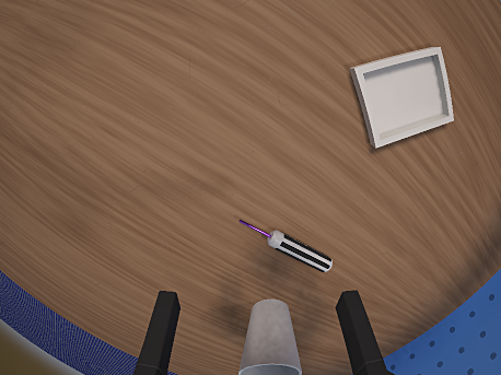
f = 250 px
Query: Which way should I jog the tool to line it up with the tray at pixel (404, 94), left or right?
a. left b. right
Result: b
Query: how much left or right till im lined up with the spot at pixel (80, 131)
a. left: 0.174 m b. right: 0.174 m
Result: a
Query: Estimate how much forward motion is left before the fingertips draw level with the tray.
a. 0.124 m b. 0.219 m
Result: a
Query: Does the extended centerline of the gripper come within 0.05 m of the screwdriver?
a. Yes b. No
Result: b
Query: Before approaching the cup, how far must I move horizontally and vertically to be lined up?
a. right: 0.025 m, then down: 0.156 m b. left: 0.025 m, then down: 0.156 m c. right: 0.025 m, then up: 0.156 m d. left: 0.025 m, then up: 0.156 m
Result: a
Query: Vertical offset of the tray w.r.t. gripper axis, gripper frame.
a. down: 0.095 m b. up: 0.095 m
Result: b
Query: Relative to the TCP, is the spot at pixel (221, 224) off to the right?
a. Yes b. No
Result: b
